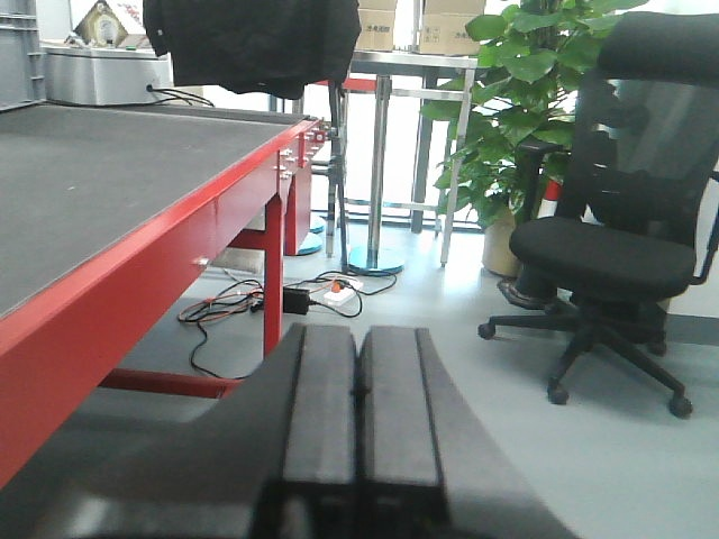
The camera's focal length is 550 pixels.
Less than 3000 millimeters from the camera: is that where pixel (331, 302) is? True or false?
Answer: True
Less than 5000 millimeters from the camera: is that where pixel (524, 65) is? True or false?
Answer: True
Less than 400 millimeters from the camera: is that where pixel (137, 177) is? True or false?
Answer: False
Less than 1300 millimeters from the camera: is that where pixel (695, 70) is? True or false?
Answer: False
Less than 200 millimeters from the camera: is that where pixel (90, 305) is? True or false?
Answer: False
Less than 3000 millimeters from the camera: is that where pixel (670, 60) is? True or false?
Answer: True
